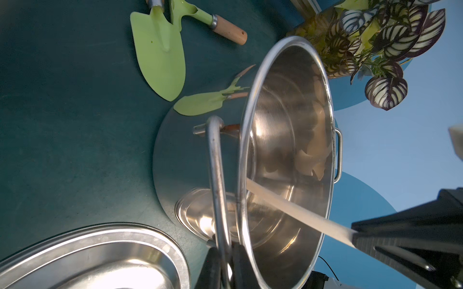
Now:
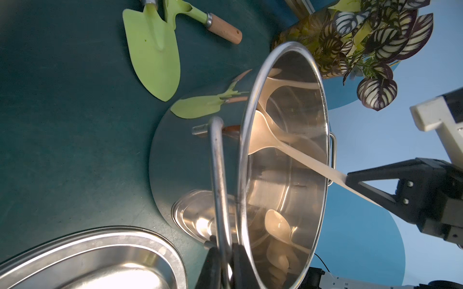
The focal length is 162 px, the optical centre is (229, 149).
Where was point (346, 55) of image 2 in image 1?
[353, 54]
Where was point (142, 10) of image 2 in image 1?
[148, 13]
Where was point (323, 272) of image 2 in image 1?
[327, 278]
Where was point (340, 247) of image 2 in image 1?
[348, 251]
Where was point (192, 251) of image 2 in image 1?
[196, 249]
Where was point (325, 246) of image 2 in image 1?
[332, 248]
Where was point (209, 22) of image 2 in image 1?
[214, 23]
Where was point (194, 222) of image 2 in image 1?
[197, 220]
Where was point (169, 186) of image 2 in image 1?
[173, 183]
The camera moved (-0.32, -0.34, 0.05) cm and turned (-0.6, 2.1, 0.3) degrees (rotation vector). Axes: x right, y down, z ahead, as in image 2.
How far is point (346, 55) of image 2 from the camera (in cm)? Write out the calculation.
Same point in image 1: (353, 54)
Lens distortion: small, but non-square pixels can throw off triangulation
Depth ≈ 35.2 cm
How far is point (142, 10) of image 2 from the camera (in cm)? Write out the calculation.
Same point in image 1: (148, 13)
Lens distortion: small, but non-square pixels can throw off triangulation
Depth ≈ 21.3 cm
